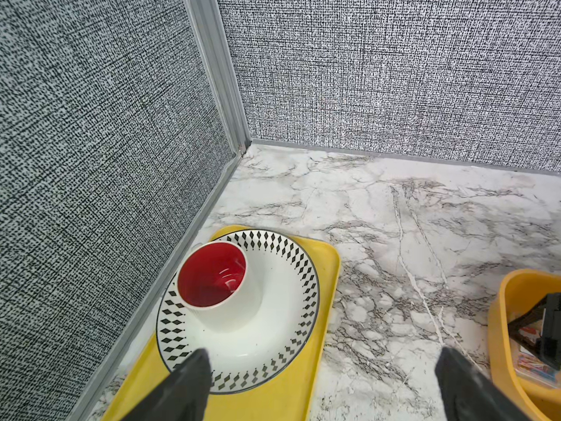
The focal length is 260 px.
the spot at [94, 307] depth	38.9 cm
the spot at [422, 84] or the spot at [133, 391] nearer camera	the spot at [133, 391]
nearest to cam (the spot at [549, 324]|the spot at [270, 191])	the spot at [549, 324]
depth reading for the spot at [296, 353]	28.7 cm
the spot at [352, 274] depth value	37.5 cm
range the spot at [94, 307] to the spot at [296, 353]	28.2 cm
